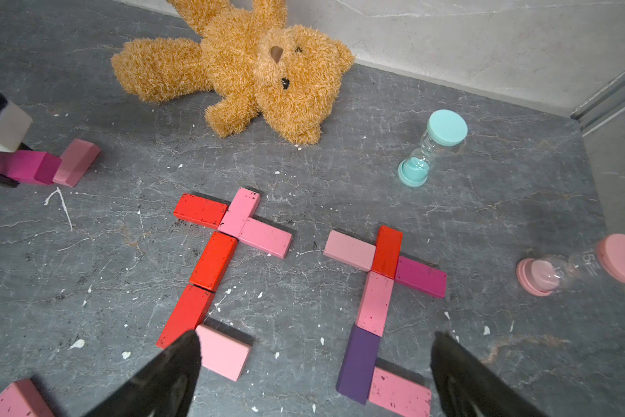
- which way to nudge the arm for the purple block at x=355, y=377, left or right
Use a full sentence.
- Relative to the end effector, the purple block at x=355, y=377 falls on the right.
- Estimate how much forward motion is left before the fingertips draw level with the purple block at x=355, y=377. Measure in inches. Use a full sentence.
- Depth-wise, along the approach, the purple block at x=355, y=377 lies in front of the fingers by 3.1 inches.
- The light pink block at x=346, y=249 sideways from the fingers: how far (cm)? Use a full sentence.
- Seen from the wrist camera, the light pink block at x=346, y=249 is offset from the fingertips by 3.1 centimeters right.
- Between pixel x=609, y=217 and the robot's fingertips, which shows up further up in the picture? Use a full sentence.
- Pixel x=609, y=217 is further up in the picture.
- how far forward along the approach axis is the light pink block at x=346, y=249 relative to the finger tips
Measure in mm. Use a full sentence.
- Along the gripper's pointing direction, the light pink block at x=346, y=249 lies ahead of the fingertips by 174 millimeters.
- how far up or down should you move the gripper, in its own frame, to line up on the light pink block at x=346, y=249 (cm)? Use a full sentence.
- The gripper's vertical error to the light pink block at x=346, y=249, expressed in its own frame, is 8.2 centimeters down.
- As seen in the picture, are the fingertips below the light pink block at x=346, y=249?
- Yes.
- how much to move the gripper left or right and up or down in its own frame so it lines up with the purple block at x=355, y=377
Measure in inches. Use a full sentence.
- To center the purple block at x=355, y=377 on the tool axis, the gripper moves 1.4 inches right and 6.3 inches down.
